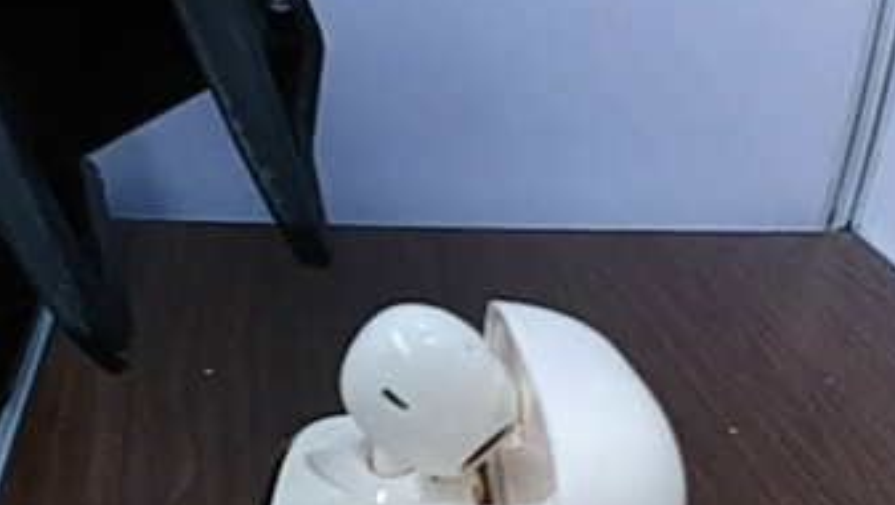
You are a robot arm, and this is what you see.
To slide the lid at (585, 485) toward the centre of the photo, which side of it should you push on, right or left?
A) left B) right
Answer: B) right
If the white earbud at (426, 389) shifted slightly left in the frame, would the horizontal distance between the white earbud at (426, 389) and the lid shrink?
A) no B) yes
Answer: A) no
